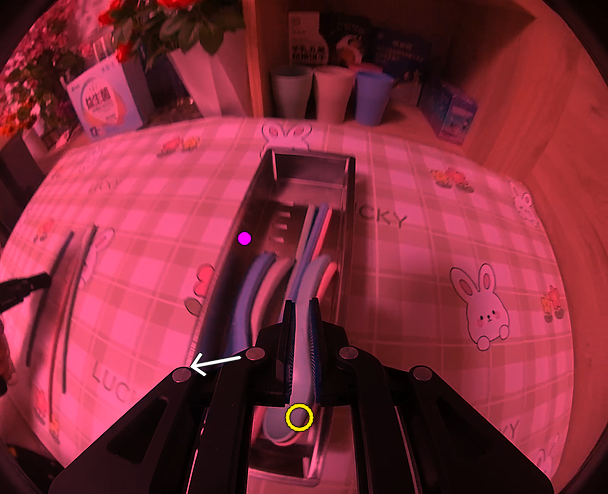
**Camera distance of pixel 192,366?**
4.9 inches

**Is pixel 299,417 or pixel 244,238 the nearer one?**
Pixel 299,417

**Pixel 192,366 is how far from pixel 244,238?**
4.4 inches

